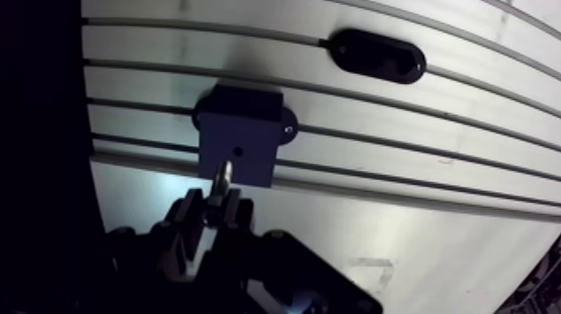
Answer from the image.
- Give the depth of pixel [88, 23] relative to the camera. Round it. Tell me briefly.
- 32 cm or so.
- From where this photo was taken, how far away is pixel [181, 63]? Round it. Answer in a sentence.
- It's about 34 cm away.
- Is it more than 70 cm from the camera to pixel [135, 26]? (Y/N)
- N.
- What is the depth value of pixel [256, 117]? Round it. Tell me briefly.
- About 30 cm.
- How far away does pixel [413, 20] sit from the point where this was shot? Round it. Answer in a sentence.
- I'd estimate 32 cm.
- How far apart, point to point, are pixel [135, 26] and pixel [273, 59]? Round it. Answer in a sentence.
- They're about 15 cm apart.
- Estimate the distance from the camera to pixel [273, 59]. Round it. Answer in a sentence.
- It's roughly 34 cm from the lens.
